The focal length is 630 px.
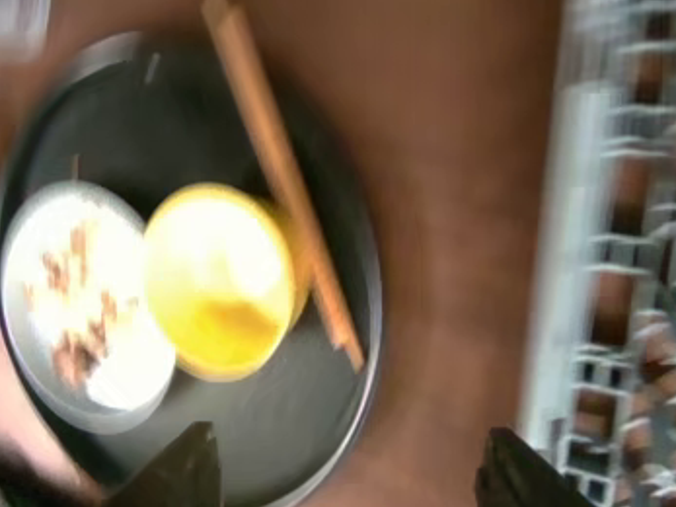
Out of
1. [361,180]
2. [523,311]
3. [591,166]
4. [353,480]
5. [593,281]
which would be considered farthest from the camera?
[353,480]

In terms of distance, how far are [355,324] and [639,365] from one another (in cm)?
17.1

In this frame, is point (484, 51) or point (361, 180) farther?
point (361, 180)

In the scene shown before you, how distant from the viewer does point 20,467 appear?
1.972 ft

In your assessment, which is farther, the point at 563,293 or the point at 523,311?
the point at 523,311

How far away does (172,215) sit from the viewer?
43.2 cm

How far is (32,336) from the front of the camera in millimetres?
544

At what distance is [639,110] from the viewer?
315 mm

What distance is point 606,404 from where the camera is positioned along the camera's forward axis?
349 mm

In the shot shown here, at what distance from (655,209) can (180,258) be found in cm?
30.4

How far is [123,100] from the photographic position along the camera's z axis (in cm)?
47.7

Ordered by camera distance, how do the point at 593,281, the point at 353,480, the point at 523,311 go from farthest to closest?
the point at 353,480 > the point at 523,311 > the point at 593,281

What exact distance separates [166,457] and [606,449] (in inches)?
12.96

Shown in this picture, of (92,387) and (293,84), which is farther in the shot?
(92,387)

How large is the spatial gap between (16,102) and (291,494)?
389mm

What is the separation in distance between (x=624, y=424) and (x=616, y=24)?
21.2cm

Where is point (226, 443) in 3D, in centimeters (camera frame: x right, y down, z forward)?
(-8.3, 14.3, 48.3)

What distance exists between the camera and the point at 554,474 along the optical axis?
0.252ft

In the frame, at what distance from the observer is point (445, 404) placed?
1.329 ft

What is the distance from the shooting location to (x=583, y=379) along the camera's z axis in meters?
0.351

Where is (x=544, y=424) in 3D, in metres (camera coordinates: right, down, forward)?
(0.098, 0.081, 0.302)

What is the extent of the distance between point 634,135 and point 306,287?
0.708 feet

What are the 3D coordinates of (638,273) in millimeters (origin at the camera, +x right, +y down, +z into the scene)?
(158, 11, 330)
